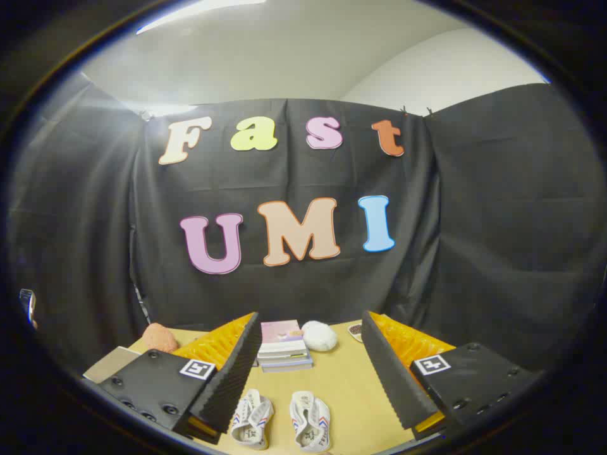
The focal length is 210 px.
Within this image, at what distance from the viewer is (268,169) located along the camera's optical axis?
0.969m

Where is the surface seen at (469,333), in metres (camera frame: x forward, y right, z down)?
(0.647, 0.825, 0.607)

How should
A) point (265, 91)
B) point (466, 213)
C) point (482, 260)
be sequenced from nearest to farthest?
point (482, 260)
point (466, 213)
point (265, 91)

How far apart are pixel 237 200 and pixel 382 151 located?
2.796 feet

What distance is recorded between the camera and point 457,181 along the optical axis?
0.883 m

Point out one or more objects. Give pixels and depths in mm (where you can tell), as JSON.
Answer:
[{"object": "flat grey board", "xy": [110, 365]}, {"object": "wooden table", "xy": [341, 379], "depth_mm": 444}, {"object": "white round plush", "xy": [319, 335], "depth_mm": 606}]

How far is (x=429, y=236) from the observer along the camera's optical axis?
98.7 cm

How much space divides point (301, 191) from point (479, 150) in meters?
0.984

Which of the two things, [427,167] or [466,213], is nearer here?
[466,213]

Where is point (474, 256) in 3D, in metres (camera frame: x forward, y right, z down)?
(0.753, 0.834, 0.156)

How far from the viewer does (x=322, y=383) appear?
43.3cm

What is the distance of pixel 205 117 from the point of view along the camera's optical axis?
0.931m

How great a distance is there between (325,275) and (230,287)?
0.461 m

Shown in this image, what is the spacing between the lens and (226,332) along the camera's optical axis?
108 millimetres

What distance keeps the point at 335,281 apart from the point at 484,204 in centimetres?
87.9

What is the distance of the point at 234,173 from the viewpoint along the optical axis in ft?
3.092

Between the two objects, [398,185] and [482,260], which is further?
[398,185]

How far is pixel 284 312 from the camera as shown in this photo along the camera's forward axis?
36.49 inches
